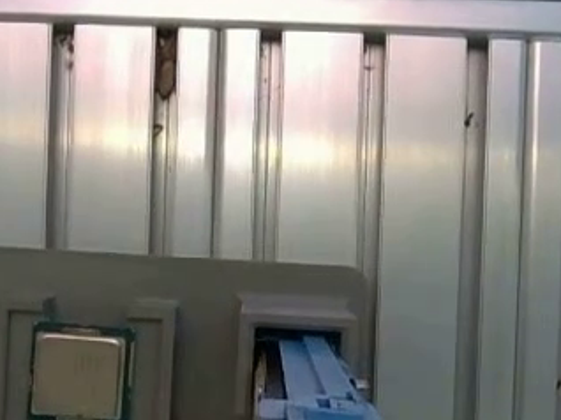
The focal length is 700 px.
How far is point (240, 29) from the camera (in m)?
0.269
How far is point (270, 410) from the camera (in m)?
0.150
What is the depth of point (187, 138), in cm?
26.9
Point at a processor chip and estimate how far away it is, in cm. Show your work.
Position in the image: (82, 362)
Endpoints: (32, 370), (127, 379)
Span in the image = √((127 − 32)² + (379 − 370)²) = 95 px
Real span ≈ 3.4 cm
Depth = focal length × real span / span in the image = 700 × 3.4 / 95 = 25.1 cm
